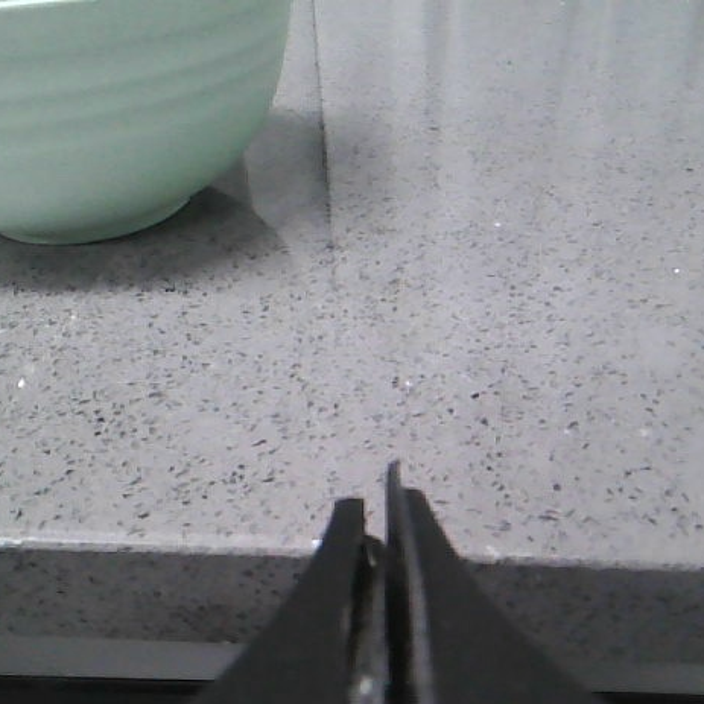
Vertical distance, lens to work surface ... 0.137 metres
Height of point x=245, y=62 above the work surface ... 0.068 metres
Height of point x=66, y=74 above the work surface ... 0.077 metres
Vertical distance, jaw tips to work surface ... 0.043 metres
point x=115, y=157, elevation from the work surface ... 0.048 metres
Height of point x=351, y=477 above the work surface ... 0.000 metres
